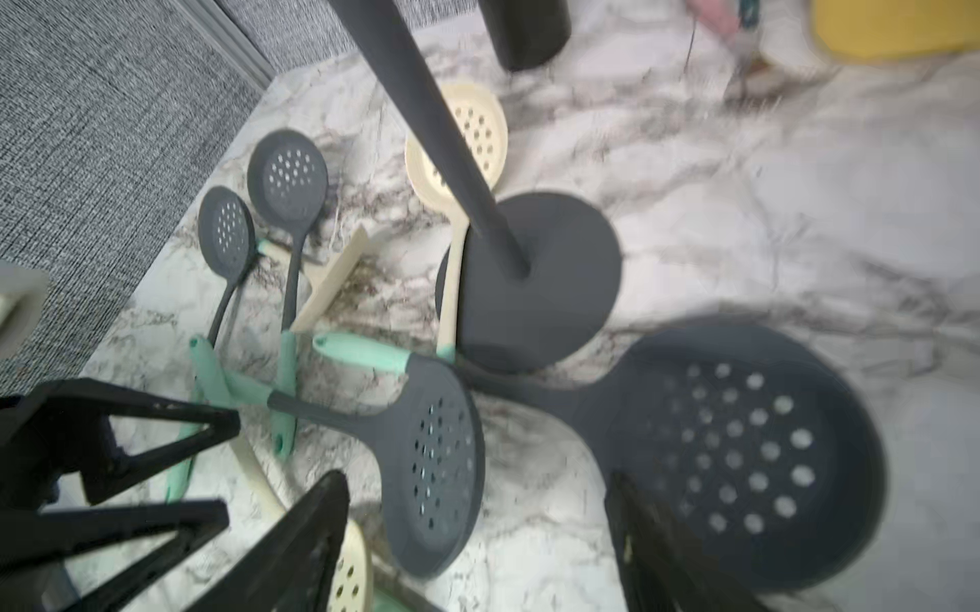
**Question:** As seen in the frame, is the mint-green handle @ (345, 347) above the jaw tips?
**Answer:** Yes.

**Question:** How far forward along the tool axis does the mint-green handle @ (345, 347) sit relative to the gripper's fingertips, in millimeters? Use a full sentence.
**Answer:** Looking down the gripper's axis, the fingertips are behind the mint-green handle @ (345, 347) by 164 mm.

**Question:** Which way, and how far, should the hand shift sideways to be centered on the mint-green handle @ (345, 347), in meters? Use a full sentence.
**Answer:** Measured sideways from the fingers, the position of the mint-green handle @ (345, 347) is 0.107 m left.

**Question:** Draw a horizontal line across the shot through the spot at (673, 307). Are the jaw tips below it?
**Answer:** Yes.

